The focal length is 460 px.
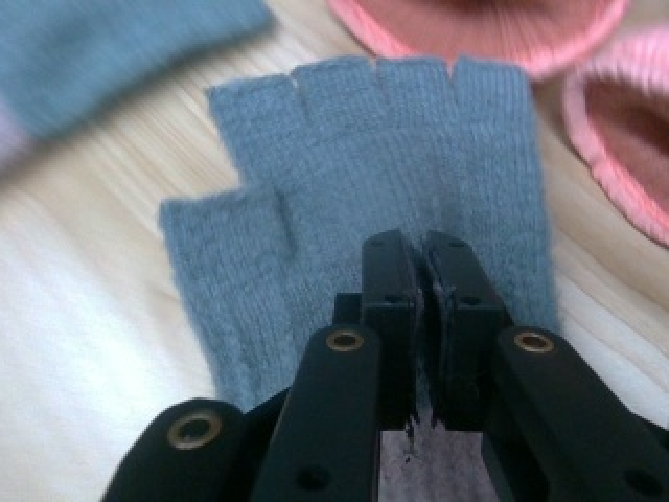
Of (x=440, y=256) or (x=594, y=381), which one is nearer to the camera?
(x=594, y=381)

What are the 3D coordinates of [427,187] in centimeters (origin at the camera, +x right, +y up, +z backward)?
(2.6, 1.8, -12.3)

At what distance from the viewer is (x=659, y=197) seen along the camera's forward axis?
13.9 centimetres

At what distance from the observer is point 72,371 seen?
0.143m

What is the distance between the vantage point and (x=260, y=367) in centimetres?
11.9

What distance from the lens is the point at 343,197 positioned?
124mm

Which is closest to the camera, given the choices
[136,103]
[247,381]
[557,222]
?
[247,381]

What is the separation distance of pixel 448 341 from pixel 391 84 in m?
0.085

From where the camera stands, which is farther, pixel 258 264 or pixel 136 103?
pixel 136 103

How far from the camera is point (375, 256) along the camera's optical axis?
9.2 centimetres

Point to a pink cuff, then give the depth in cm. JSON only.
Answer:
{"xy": [492, 30], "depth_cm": 14.7}

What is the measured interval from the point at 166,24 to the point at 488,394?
178mm

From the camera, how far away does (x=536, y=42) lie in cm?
13.9

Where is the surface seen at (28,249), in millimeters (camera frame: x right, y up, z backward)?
(-103, 0, -160)

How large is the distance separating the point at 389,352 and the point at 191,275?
7.1cm

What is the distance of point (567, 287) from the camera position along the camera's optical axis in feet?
0.463

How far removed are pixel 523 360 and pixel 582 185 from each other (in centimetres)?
11.4

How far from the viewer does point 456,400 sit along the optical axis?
7.7 centimetres
